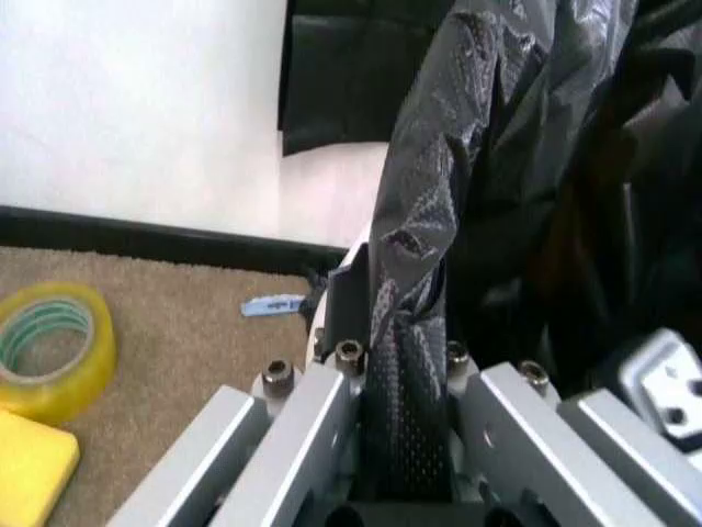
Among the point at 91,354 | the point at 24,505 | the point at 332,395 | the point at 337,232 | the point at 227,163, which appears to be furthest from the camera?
the point at 337,232

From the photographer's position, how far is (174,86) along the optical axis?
401mm

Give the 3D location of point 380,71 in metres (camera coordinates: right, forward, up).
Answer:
(0.032, 0.404, 0.167)

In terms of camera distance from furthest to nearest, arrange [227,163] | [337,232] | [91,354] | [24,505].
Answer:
[337,232] → [227,163] → [91,354] → [24,505]

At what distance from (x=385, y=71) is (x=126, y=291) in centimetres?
41.2

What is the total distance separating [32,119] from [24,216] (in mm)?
116

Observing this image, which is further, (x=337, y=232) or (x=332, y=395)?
(x=337, y=232)

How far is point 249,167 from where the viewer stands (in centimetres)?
47.8

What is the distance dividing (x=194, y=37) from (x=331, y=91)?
0.500ft

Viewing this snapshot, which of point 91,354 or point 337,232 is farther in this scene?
point 337,232

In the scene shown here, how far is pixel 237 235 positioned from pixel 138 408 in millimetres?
218

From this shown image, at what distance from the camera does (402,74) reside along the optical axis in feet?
1.351

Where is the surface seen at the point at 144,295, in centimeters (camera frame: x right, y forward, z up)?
(-29.3, 49.6, -3.0)

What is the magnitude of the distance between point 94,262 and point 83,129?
0.154 meters

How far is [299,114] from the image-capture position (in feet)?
1.273

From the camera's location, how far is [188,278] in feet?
1.746

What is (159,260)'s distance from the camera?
1.735 ft

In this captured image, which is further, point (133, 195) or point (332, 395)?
point (133, 195)

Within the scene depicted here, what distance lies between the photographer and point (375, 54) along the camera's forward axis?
38.9 cm

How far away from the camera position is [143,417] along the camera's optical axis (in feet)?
1.368

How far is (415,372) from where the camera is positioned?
0.089 m

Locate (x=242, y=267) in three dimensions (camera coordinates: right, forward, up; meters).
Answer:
(-0.174, 0.565, 0.000)

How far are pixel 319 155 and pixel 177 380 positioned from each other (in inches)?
11.39
